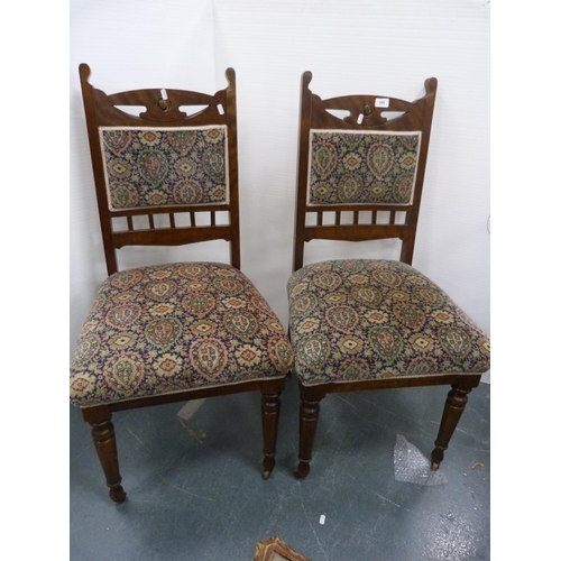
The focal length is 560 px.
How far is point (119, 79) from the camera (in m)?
1.416
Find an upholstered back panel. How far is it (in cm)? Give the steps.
Location: (165, 166)
Endpoints: (104, 166), (227, 165)
Size in pixels = sqrt((227 - 104)**2 + (166 - 165)**2) = 123 px
Physical size ~ 30.5 cm
Depth = focal length * physical size / size in pixels = 560 * 30.5 / 123 = 138.9 cm
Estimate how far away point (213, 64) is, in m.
1.543
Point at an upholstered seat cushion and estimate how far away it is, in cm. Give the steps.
Location: (176, 334)
Endpoints: (75, 352), (277, 319)
Size in pixels = sqrt((277 - 75)**2 + (352 - 319)**2) = 205 px
Physical size ~ 44.4 cm
Depth = focal length * physical size / size in pixels = 560 * 44.4 / 205 = 121.3 cm
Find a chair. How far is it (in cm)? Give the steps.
Location: (171, 300)
Endpoints: (123, 498), (161, 91)
Size in pixels = sqrt((161 - 123)**2 + (498 - 91)**2) = 409 px
Physical size ~ 96.6 cm
Depth = focal length * physical size / size in pixels = 560 * 96.6 / 409 = 132.3 cm
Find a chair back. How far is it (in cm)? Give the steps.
Location: (163, 165)
Endpoints: (84, 64), (235, 266)
Size in pixels = sqrt((235 - 84)**2 + (266 - 64)**2) = 252 px
Physical size ~ 62.8 cm
Depth = focal length * physical size / size in pixels = 560 * 62.8 / 252 = 139.6 cm
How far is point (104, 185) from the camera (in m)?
1.371
